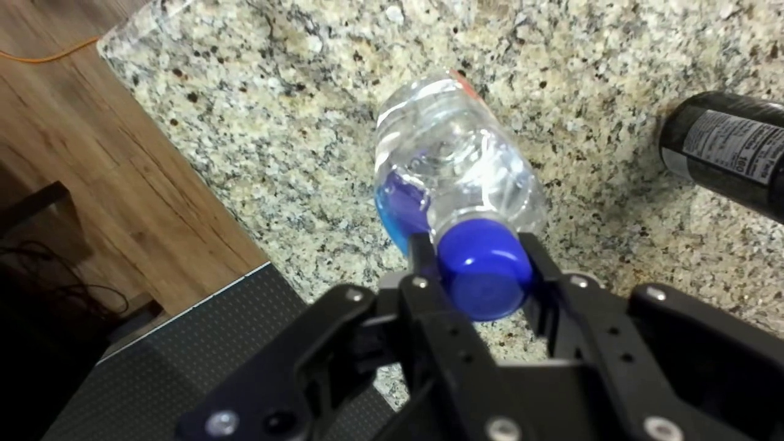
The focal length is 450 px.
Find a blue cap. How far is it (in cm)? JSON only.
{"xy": [482, 258], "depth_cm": 14.2}
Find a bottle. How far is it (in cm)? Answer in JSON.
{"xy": [723, 130], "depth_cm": 28.2}
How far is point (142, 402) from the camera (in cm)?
145.2
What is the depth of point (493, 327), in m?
0.40
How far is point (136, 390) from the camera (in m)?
1.43
